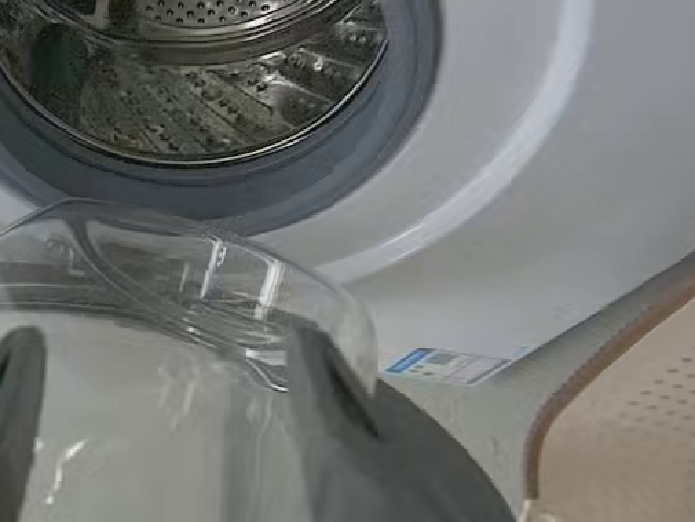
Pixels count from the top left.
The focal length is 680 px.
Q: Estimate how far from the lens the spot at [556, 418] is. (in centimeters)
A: 58.0 cm
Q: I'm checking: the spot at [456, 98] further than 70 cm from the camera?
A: no
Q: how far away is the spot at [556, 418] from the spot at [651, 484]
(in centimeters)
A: 10.1 cm
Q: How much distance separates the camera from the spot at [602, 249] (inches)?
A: 25.3 in
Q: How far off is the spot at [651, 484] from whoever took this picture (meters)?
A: 0.609 m
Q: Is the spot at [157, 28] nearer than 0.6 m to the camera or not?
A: no
